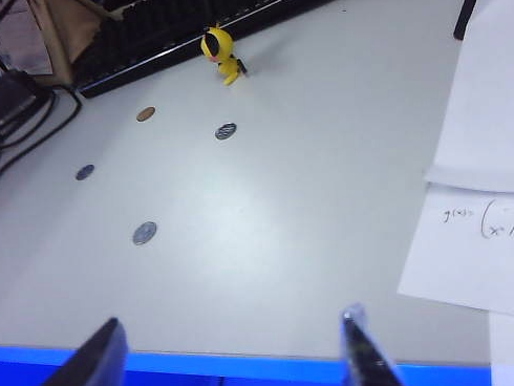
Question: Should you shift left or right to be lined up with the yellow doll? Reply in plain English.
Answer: In the photo, the yellow doll is found to the left of the gripper.

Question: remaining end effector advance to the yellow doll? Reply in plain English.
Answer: The forward offset of the yellow doll from the gripper's fingertips along the gripper's axis is 34.0 centimeters.

